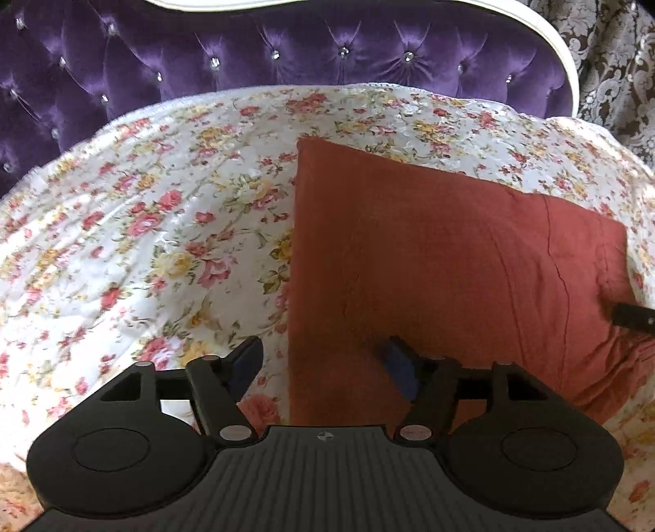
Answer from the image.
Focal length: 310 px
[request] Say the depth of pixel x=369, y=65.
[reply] approximately 36.6 centimetres
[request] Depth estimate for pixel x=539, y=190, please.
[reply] approximately 26.2 centimetres
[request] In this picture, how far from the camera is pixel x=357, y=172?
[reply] approximately 20.5 centimetres
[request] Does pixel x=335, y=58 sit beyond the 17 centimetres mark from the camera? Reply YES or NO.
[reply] YES
